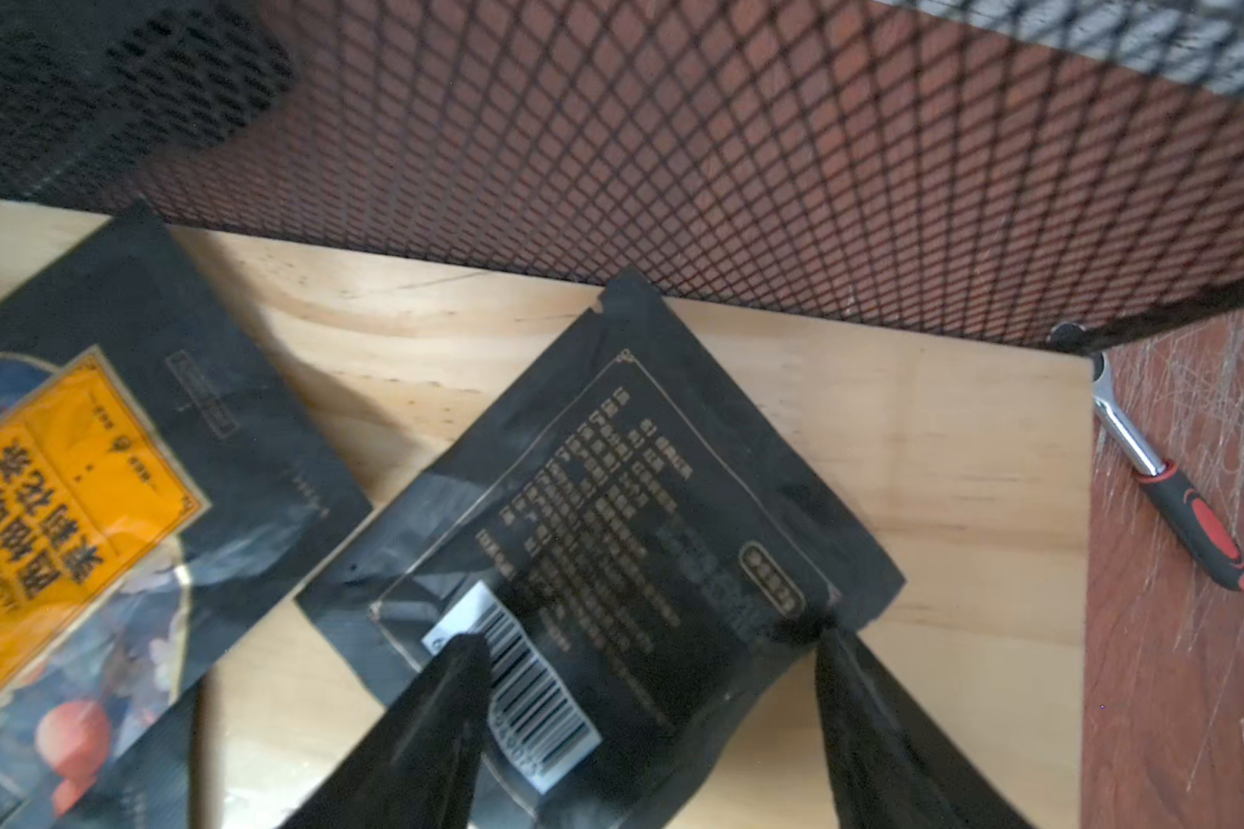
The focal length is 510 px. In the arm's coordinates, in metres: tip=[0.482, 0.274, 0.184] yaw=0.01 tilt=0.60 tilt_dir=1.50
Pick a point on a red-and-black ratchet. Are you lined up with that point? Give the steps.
Red-and-black ratchet: at (1170, 479)
Spot straight below the gripper: (662, 666)
Error right in the picture: about 0.266 m
Error up in the picture: about 0.024 m
Picture right, in the arm's axes = (cos(yaw), sin(yaw)) = (cos(0.01), sin(0.01)) = (1.000, 0.010)
Picture up, in the arm's axes = (-sin(yaw), cos(yaw)) = (-0.010, 1.000)
Move = error right * picture right + error up * picture up = 0.266 * (1.000, 0.010) + 0.024 * (-0.010, 1.000) = (0.266, 0.027) m
New position = tip + move = (0.482, 0.274) + (0.266, 0.027) = (0.748, 0.301) m
Length of the move = sqrt(0.266^2 + 0.027^2) = 0.267 m
Lined up (within 0.02 m)? 0.267 >= 0.02, so no
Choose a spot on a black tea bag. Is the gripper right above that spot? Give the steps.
Black tea bag: at (622, 494)
Spot straight below the gripper: (662, 666)
Error right in the picture: about -0.008 m
Error up in the picture: about 0.030 m
Picture right, in the arm's axes = (cos(yaw), sin(yaw)) = (cos(0.01), sin(0.01)) = (1.000, 0.010)
Picture up, in the arm's axes = (-sin(yaw), cos(yaw)) = (-0.010, 1.000)
Move = error right * picture right + error up * picture up = -0.008 * (1.000, 0.010) + 0.030 * (-0.010, 1.000) = (-0.008, 0.030) m
New position = tip + move = (0.482, 0.274) + (-0.008, 0.030) = (0.474, 0.304) m
Length of the move = sqrt((-0.008)^2 + 0.030^2) = 0.031 m
Lined up (within 0.02 m)? 0.031 >= 0.02, so no
